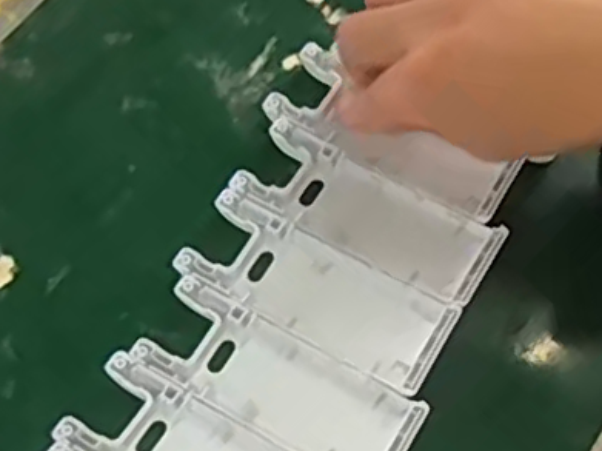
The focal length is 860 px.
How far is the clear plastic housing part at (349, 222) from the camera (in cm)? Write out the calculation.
Opposite edges: (234, 177), (470, 297)
True span ≈ 10.5 cm
Apparent span = √((470 − 234)² + (297 − 177)²) = 265 px
Depth = focal length × true span / apparent span = 860 × 10.5 / 265 = 34.1 cm
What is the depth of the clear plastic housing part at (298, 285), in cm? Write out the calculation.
Opposite edges: (217, 198), (451, 333)
True span ≈ 10.3 cm
Apparent span = √((451 − 217)² + (333 − 198)²) = 270 px
Depth = focal length × true span / apparent span = 860 × 10.3 / 270 = 32.8 cm
